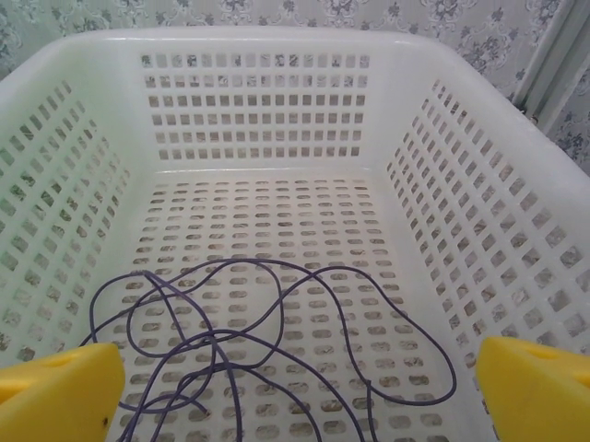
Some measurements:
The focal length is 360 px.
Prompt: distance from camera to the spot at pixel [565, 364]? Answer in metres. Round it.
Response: 0.07 metres.

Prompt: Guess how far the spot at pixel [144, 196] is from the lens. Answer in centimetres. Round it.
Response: 27 centimetres.

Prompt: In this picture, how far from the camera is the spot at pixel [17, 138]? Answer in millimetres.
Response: 175 millimetres.

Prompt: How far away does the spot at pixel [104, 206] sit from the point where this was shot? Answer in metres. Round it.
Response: 0.23 metres.

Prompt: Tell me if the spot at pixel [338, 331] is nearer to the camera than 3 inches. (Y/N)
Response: N.

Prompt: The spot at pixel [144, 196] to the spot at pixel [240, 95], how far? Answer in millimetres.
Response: 106 millimetres.

